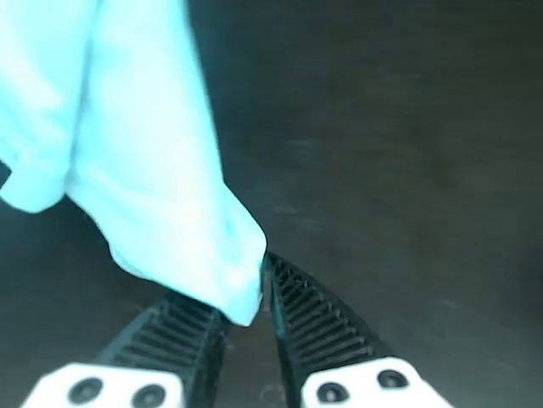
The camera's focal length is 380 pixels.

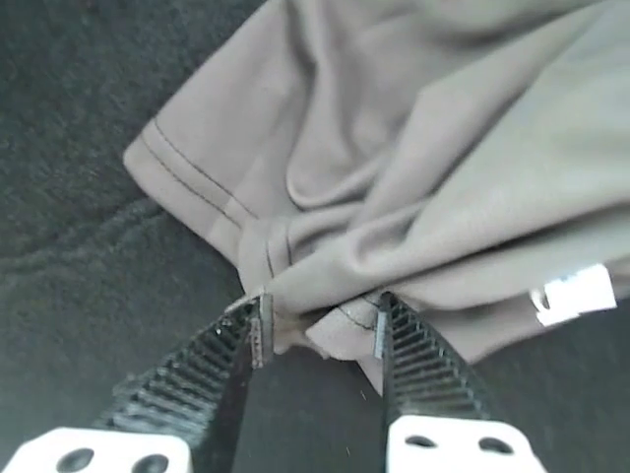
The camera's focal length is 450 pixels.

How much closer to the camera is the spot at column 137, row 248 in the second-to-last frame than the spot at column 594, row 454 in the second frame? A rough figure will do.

42 millimetres

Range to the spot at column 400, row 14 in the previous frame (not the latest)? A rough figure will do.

~150 millimetres

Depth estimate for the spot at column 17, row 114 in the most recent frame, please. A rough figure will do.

~173 millimetres

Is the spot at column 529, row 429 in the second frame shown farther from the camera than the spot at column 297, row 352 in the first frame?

yes

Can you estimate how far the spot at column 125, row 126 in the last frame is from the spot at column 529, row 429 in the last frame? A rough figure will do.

~184 millimetres

